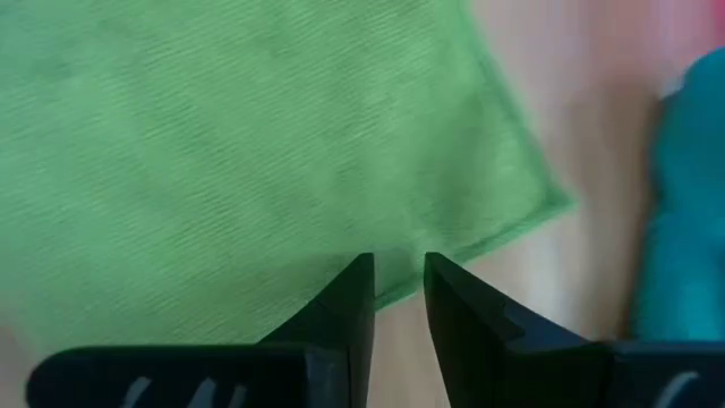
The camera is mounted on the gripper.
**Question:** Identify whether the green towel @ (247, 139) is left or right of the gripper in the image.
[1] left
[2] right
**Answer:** 1

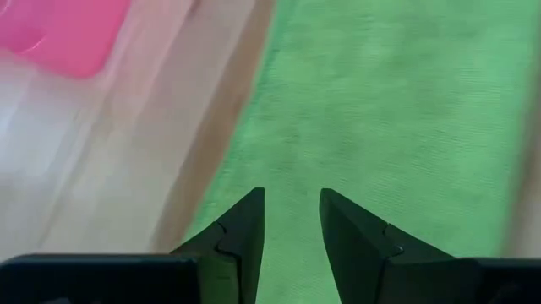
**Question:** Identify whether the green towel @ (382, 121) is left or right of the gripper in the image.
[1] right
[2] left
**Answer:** 1

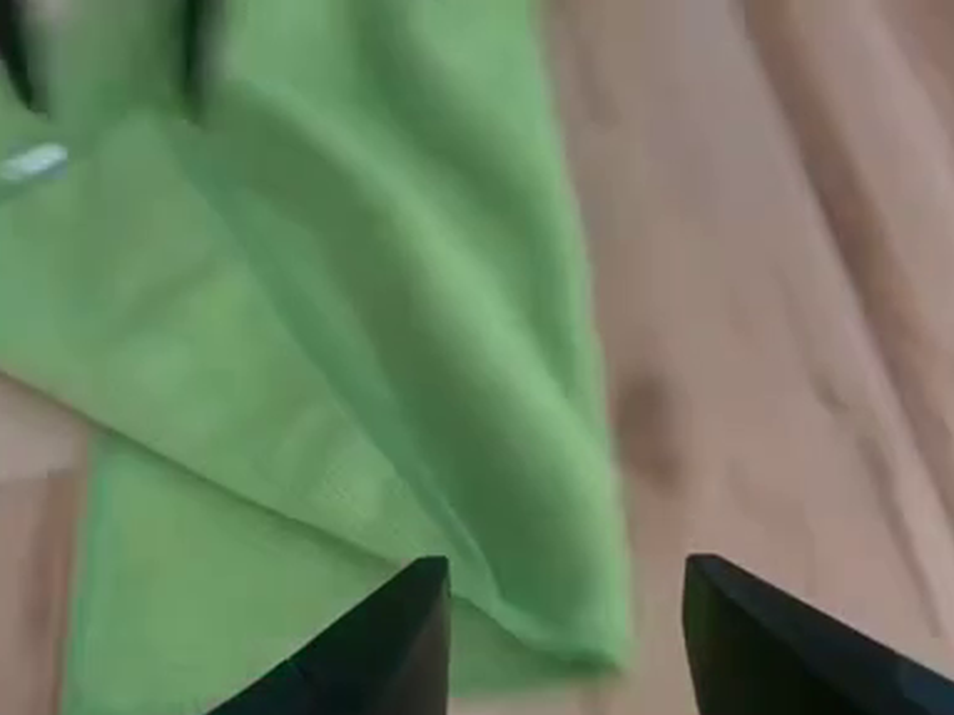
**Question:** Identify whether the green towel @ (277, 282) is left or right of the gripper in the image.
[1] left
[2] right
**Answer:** 1

